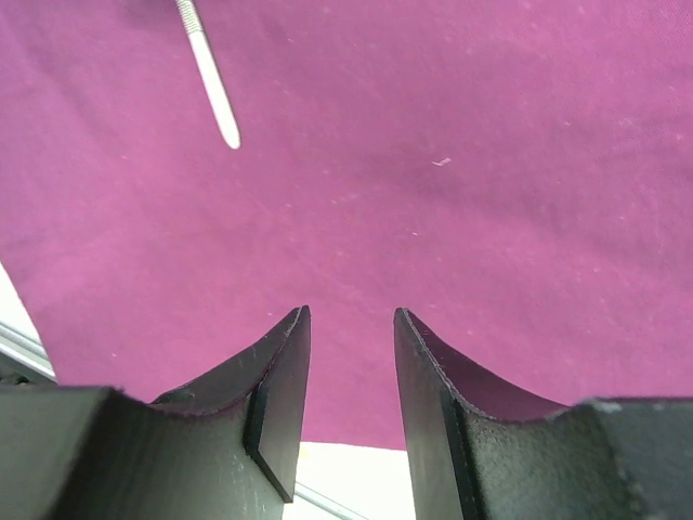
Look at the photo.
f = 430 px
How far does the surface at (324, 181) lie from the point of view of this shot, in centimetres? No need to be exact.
25

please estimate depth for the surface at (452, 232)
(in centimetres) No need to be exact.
23

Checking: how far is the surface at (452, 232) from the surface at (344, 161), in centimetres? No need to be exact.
7

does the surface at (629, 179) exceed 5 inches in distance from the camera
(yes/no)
yes

